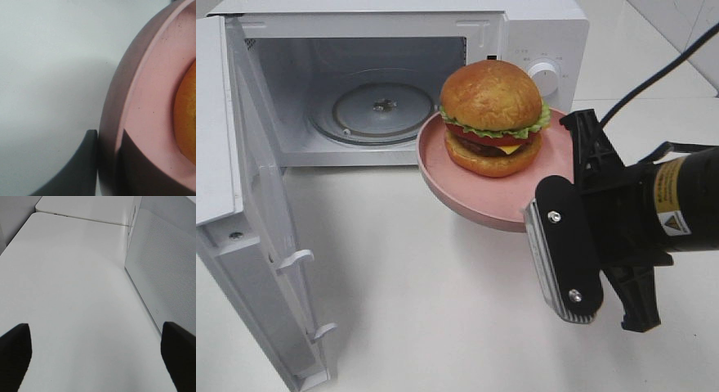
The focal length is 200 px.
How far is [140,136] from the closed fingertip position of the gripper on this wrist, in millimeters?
34

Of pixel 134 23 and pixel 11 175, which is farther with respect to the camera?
pixel 134 23

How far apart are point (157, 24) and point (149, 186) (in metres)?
0.073

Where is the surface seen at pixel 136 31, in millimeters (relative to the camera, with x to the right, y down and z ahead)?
(64, -111, 337)

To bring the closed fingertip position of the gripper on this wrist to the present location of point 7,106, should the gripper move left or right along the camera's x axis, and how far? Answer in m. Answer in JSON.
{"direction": "left", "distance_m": 0.098}

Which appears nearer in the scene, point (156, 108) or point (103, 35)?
point (156, 108)

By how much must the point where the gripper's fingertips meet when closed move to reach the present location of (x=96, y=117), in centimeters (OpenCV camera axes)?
(-0.5, 0.2, 18.4)

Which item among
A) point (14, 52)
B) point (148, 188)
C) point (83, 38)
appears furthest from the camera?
point (83, 38)

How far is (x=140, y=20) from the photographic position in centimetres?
34.1

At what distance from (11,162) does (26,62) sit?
4.41 inches

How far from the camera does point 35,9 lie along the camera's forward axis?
0.743ft

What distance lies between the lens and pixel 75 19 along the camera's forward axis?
0.261 m

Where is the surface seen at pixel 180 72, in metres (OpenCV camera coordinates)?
(0.065, -0.020, 0.160)

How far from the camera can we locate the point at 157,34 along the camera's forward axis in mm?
93

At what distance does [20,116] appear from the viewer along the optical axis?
231 millimetres

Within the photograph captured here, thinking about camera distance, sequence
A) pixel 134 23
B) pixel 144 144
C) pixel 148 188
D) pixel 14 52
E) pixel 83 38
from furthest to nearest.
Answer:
pixel 134 23, pixel 83 38, pixel 14 52, pixel 144 144, pixel 148 188

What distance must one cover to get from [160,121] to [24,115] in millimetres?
152

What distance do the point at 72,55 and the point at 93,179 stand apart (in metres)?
0.213

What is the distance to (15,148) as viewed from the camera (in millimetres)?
232

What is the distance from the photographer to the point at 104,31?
0.293 meters

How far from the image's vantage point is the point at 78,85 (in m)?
0.276

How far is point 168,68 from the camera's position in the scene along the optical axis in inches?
5.92

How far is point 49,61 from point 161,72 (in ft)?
0.472

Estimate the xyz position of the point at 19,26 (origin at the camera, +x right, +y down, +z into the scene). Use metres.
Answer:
(-0.084, -0.077, 0.218)

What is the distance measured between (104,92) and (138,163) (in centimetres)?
23.1

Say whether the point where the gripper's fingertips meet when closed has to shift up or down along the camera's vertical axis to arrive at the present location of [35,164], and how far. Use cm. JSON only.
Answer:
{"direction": "down", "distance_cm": 5.3}

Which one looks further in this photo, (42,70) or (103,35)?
(103,35)
